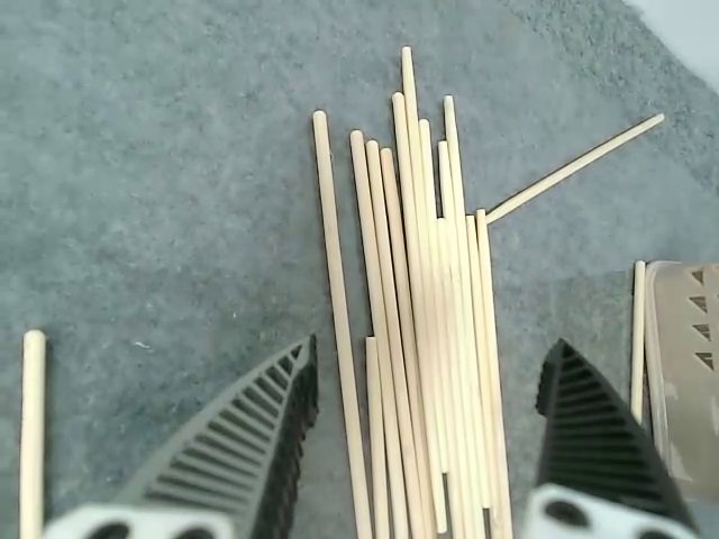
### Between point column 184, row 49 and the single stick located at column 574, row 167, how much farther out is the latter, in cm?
10.7cm

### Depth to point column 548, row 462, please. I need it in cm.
9.0cm

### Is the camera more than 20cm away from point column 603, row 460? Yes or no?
no

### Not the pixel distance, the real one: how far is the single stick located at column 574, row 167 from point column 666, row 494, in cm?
25.4cm

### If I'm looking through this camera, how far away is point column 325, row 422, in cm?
20.1cm

